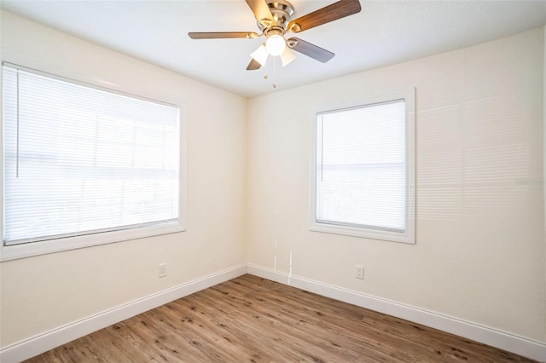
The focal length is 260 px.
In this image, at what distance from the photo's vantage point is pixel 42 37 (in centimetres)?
206

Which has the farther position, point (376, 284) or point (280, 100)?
point (280, 100)

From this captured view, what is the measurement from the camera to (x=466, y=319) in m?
2.29

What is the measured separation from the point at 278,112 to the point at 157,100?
1.52 m

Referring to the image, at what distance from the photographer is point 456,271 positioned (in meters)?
2.33

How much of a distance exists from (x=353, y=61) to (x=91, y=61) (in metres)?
2.44

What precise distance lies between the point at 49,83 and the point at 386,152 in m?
3.10

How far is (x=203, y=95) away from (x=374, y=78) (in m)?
2.01

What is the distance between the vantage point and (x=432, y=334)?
2320 mm

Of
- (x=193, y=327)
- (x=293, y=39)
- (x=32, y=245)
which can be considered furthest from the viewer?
(x=193, y=327)

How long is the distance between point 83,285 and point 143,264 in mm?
534

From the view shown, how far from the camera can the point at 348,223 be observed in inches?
117

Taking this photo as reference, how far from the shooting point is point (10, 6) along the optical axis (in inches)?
72.2

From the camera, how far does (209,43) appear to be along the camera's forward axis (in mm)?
2277

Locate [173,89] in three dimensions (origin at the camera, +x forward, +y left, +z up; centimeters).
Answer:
(294, 112, 104)

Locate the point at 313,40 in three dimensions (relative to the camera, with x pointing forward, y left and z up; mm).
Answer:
(2215, -344, 1199)

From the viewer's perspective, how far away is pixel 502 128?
7.07 ft

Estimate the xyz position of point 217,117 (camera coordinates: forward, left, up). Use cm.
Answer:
(345, 74, 85)

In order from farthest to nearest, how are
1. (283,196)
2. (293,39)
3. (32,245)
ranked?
1. (283,196)
2. (32,245)
3. (293,39)

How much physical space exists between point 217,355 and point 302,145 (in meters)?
2.37

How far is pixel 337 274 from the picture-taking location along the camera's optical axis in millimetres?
3018

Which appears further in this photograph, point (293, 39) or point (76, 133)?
point (76, 133)

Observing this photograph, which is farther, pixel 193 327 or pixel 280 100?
pixel 280 100
